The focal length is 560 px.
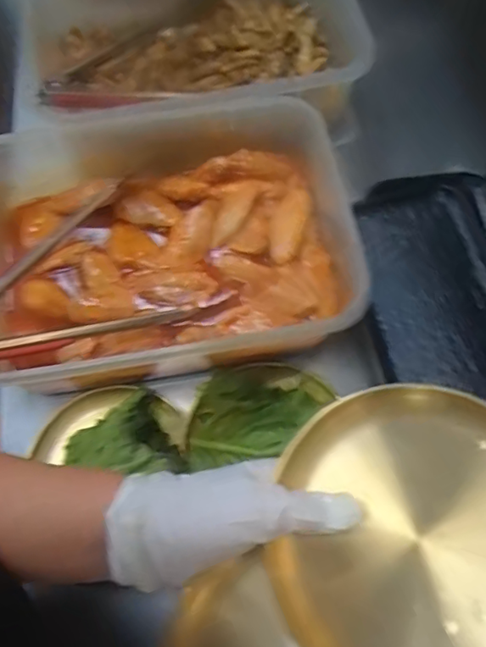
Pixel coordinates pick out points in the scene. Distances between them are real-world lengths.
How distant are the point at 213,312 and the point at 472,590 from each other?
31.0cm

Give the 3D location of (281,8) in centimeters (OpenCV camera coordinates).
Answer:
(4.6, -38.2, 66.5)

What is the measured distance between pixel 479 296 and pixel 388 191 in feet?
0.423

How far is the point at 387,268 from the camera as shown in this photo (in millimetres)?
530

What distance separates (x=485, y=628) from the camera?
0.303 meters

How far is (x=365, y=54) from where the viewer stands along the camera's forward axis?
551 mm

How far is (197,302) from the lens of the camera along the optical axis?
54.9 cm

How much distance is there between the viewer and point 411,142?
1274 millimetres

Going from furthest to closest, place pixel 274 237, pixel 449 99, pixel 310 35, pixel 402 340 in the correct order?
pixel 449 99
pixel 310 35
pixel 274 237
pixel 402 340

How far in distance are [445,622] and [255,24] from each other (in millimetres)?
643

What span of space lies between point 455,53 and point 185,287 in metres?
0.876

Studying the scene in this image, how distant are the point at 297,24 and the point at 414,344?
438mm

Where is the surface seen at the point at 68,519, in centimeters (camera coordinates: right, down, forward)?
(-10.0, 11.2, 32.6)

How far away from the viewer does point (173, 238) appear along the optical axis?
558 millimetres

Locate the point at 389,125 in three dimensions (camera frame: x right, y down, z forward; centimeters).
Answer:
(32.7, -44.3, 124.9)

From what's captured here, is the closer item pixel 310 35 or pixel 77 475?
pixel 77 475

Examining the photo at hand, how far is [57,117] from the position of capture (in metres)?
0.539

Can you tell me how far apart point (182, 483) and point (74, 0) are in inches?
28.62

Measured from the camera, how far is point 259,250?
564 mm

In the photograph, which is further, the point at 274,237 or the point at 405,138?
the point at 405,138

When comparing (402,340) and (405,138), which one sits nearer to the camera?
(402,340)

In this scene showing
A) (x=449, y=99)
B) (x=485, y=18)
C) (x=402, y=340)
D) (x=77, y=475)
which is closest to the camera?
(x=77, y=475)

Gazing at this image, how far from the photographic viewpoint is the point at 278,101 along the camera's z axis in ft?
1.836
